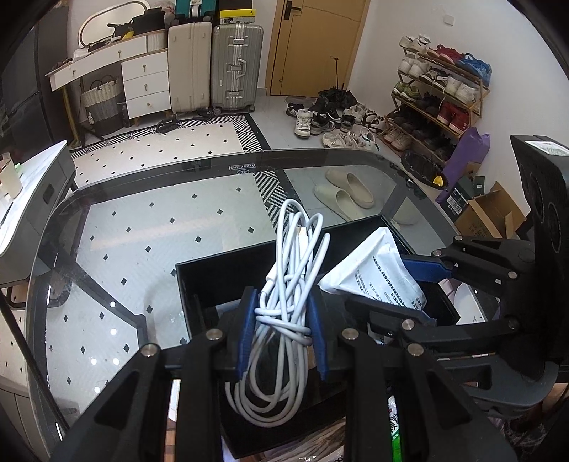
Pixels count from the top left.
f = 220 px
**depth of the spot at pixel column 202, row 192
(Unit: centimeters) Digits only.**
30.3

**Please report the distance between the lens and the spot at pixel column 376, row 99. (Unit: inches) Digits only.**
66.1

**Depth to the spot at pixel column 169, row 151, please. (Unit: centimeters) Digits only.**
105.4

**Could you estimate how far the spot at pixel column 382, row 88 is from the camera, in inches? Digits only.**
61.5

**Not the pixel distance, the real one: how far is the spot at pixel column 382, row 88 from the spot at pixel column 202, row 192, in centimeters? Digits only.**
211.5

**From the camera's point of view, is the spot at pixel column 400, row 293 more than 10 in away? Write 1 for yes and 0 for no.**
0

